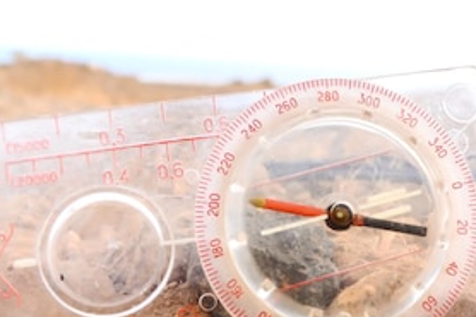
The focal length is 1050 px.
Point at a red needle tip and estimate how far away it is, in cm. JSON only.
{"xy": [288, 208], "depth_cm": 19.5}
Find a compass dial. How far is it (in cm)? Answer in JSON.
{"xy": [336, 216], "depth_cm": 19.6}
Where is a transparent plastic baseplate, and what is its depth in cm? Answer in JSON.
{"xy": [136, 232], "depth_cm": 19.9}
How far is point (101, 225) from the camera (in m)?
0.20
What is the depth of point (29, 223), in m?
0.20
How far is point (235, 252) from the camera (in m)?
0.19
